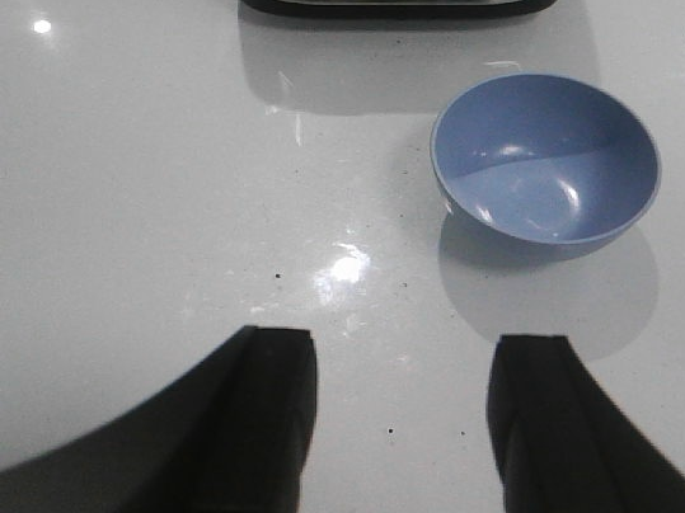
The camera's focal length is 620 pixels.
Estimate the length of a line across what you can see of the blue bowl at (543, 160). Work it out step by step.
Real size ≈ 13.3 cm
Edge pixels: (434, 124), (652, 199)
Size in pixels = √((652 - 434)² + (199 - 124)²) = 231 px
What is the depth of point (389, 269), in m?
0.381
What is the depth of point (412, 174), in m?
0.426
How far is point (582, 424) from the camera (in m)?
0.088
